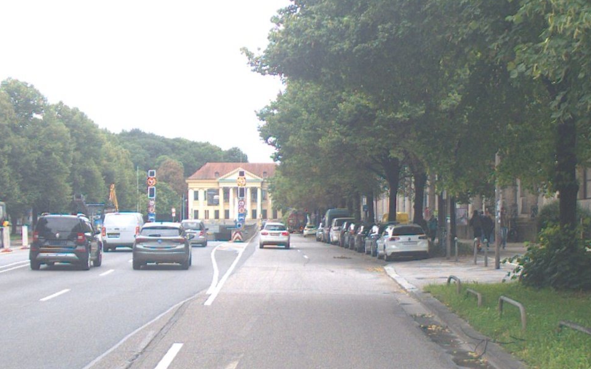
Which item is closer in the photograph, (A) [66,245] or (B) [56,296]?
(B) [56,296]

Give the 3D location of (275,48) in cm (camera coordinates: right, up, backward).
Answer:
(-36, 232, -1778)

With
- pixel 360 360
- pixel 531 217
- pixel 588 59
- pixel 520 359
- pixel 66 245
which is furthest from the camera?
pixel 531 217

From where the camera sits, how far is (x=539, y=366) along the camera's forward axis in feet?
32.6

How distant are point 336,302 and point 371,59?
483cm

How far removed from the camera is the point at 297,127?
41332 millimetres

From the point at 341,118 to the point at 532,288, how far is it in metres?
20.1

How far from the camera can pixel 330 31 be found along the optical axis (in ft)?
56.7

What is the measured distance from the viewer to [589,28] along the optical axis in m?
8.17

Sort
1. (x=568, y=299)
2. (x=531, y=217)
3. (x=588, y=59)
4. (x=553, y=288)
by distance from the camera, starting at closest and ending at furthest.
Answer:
(x=588, y=59) → (x=568, y=299) → (x=553, y=288) → (x=531, y=217)

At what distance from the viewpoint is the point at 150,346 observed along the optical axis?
1218 centimetres

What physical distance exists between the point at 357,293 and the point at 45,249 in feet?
37.2

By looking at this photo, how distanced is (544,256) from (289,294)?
18.5 feet

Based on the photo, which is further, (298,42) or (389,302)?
(389,302)

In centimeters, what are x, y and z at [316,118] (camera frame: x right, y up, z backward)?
(81, 248, -3944)

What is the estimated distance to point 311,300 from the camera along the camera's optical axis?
780 inches

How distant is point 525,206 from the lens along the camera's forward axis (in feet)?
202

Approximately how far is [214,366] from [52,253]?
776 inches

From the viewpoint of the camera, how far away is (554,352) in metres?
9.82

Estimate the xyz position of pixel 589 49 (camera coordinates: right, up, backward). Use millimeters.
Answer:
(2555, 1116, -8642)

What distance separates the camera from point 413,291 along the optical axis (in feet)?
72.5

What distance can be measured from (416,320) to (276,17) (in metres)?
5.83

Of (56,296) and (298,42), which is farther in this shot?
(56,296)
